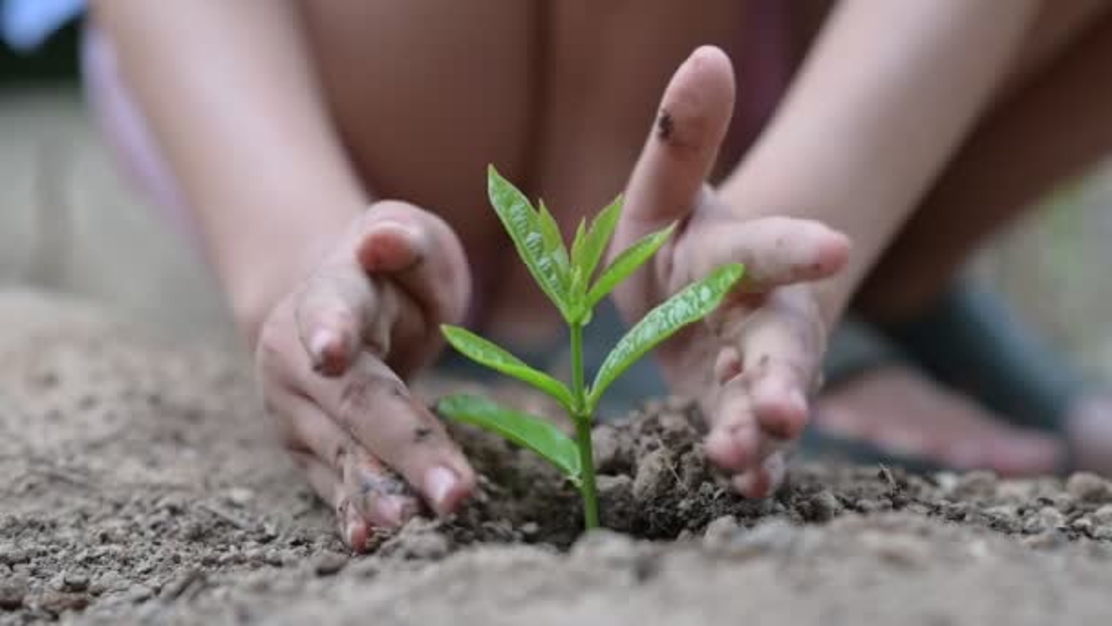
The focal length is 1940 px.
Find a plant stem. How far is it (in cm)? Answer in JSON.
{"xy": [582, 429], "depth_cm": 55.2}
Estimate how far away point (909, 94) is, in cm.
71.1
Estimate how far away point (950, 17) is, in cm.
72.5
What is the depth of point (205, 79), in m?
0.772
